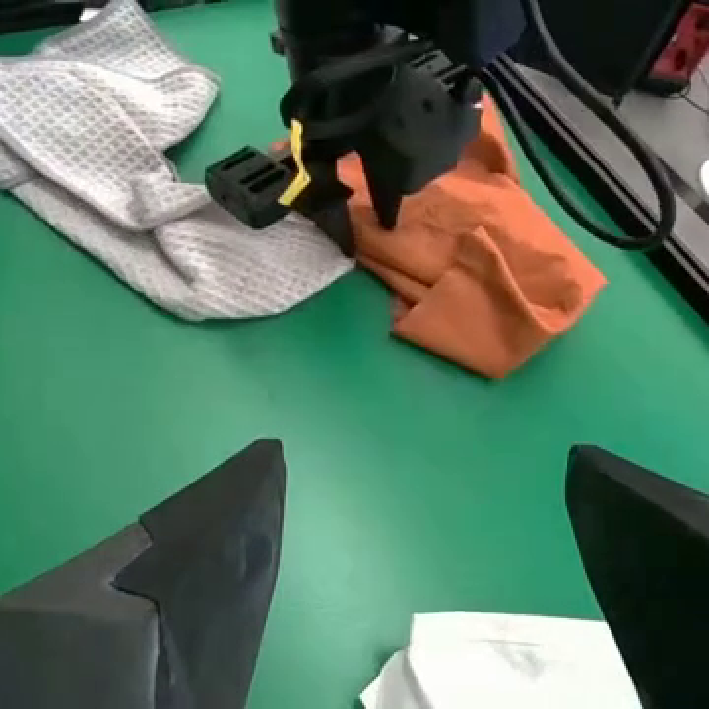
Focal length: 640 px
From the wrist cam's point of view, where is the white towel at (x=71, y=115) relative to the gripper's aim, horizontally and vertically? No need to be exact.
Left by 21 cm / up by 6 cm.
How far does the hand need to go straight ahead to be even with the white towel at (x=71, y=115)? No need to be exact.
35 cm.
